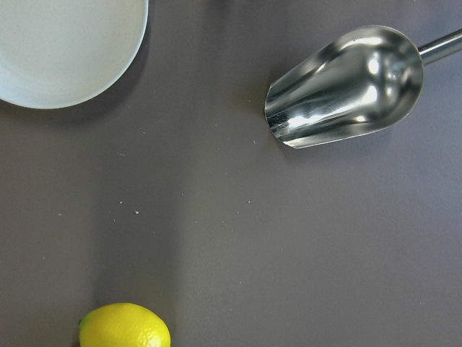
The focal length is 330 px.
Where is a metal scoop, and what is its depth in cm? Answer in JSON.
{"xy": [359, 84], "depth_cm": 32.6}
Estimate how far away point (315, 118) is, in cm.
33.3
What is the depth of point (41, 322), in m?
0.352
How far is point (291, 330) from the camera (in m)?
0.359
